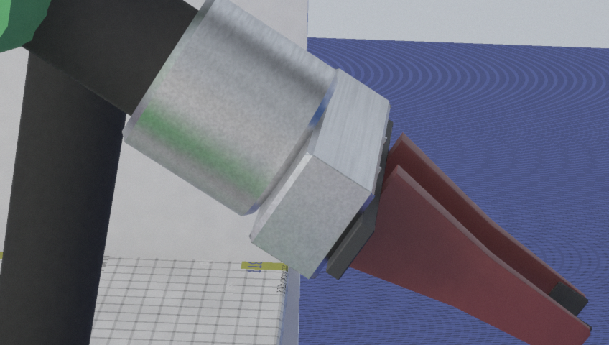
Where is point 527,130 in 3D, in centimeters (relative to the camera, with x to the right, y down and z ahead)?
(60.1, -11.3, 413.3)

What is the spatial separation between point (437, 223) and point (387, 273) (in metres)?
0.03

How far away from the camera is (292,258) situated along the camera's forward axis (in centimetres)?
55.6

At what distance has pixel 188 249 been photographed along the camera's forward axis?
4.417ft

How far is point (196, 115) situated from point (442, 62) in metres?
4.26

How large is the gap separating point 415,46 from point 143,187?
3687 mm

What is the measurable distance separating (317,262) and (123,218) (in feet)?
2.63

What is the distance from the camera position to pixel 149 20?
22.37 inches

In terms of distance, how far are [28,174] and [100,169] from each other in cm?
3.3

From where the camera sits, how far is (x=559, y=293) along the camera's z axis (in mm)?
619

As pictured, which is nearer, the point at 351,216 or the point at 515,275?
the point at 351,216

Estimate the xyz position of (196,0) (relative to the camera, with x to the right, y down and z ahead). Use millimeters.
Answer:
(-90, -143, 1273)

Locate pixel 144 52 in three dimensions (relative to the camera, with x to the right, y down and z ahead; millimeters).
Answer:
(-59, -44, 566)

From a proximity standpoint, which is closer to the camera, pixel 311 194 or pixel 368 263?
pixel 311 194

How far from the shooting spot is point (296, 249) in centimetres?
55.4

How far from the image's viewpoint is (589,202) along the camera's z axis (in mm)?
3612

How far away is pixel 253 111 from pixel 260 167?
0.02 metres

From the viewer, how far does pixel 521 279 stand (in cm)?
58.6

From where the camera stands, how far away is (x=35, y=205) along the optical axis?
28.20 inches

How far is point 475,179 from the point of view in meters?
3.74
